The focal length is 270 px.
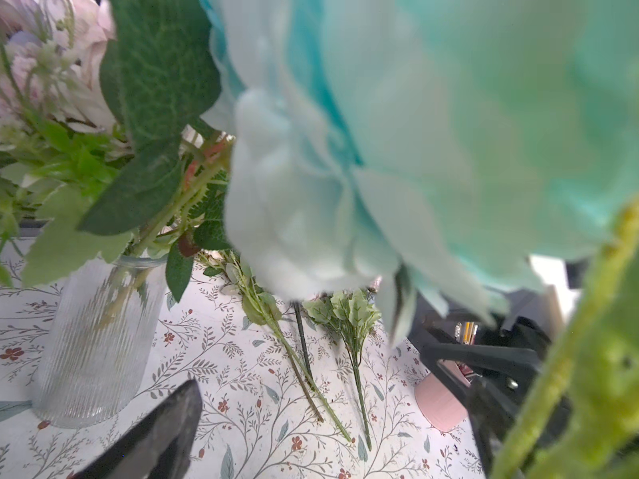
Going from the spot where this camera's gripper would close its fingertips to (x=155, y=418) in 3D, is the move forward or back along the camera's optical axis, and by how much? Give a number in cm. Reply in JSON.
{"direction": "back", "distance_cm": 1.7}

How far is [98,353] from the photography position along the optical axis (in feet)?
0.80

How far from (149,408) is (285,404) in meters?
0.17

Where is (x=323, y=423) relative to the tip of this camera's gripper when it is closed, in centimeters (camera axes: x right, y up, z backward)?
(0.3, -20.0, -29.9)

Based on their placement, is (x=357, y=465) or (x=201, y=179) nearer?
(x=201, y=179)

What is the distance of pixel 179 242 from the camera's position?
0.492ft

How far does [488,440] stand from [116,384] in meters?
0.32

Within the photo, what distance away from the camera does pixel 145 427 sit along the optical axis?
0.07 meters

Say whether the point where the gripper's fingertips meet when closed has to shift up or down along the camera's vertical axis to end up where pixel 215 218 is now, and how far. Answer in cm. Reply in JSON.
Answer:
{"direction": "up", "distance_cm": 6.2}

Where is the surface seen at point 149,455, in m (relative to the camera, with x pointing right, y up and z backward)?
(-0.044, -0.052, -0.072)

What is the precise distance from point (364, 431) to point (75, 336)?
0.39 m

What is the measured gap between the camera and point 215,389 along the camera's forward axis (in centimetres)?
35.5

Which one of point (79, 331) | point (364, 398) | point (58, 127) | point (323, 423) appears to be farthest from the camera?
point (364, 398)

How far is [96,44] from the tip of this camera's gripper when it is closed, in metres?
0.17

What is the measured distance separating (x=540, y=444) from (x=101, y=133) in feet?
0.61

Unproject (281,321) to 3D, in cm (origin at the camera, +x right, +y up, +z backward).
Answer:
(-6.9, -14.1, -50.0)

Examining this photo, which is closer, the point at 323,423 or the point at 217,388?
the point at 217,388

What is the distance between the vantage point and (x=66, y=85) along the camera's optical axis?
0.374 ft

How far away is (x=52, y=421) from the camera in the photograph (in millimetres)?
262

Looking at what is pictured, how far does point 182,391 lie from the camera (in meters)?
0.09

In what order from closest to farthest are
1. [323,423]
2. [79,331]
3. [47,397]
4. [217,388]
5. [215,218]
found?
[215,218] → [79,331] → [47,397] → [217,388] → [323,423]

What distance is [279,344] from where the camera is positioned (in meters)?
0.46

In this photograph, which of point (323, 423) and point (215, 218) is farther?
point (323, 423)

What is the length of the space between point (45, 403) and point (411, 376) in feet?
1.84

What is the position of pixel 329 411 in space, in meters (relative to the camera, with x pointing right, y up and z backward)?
(0.016, -0.244, -0.408)

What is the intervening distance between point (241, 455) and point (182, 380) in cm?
11.0

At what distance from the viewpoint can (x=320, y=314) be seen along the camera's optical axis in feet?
1.73
